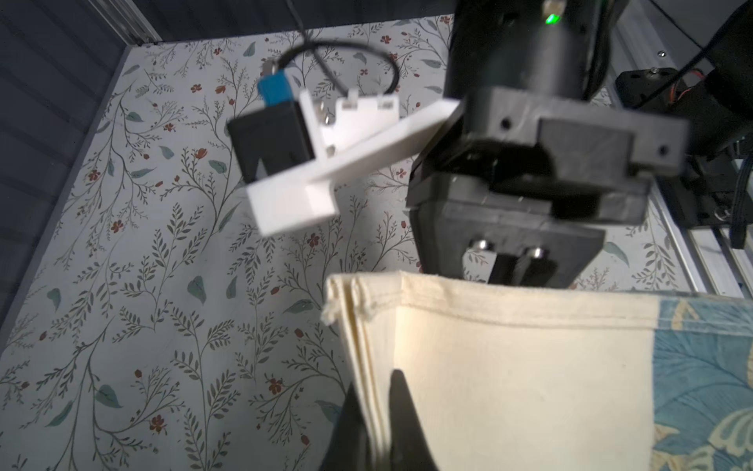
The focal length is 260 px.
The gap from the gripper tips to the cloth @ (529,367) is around 6.6 cm.
